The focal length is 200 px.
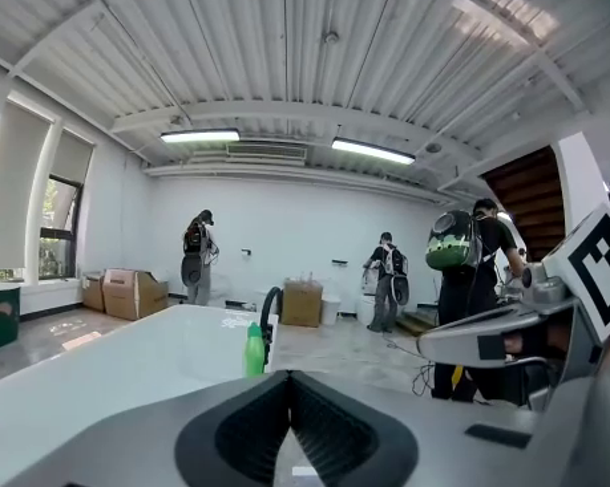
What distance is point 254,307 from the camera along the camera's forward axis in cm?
317.8

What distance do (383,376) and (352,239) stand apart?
2.519 m

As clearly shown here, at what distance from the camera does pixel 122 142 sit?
2354 millimetres

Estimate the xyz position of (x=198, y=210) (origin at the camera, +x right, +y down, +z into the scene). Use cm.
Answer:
(-199.1, -68.0, 352.6)

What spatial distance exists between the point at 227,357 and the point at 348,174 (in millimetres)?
3167

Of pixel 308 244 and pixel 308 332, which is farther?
pixel 308 244

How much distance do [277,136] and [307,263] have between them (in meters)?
2.150

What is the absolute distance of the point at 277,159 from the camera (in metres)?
3.159

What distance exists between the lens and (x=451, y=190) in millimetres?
3427

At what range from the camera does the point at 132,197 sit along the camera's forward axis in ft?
9.599

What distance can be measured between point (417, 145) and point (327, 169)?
1.626 metres

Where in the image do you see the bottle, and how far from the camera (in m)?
[254,349], 0.347 m

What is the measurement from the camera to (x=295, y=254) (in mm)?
3592

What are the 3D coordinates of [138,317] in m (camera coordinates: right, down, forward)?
(-2.034, 0.852, 1.868)

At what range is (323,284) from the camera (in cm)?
357.8

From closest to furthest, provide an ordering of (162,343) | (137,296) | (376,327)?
(162,343)
(137,296)
(376,327)

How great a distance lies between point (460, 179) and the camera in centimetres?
291.0
